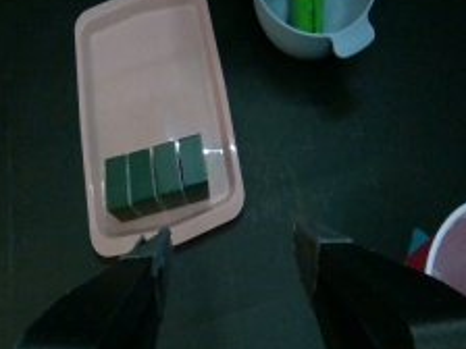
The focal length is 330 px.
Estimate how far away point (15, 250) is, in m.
0.30
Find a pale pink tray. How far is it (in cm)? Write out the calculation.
Location: (150, 71)
Opposite edges: (82, 130), (227, 103)
Apparent size = sqrt((227 - 82)**2 + (130 - 103)**2) = 147 px
Real size ~ 14.2 cm
Distance from the camera = focal length * real size / apparent size = 330 * 14.2 / 147 = 31.9 cm
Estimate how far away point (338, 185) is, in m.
0.31
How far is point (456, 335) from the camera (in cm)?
7.0
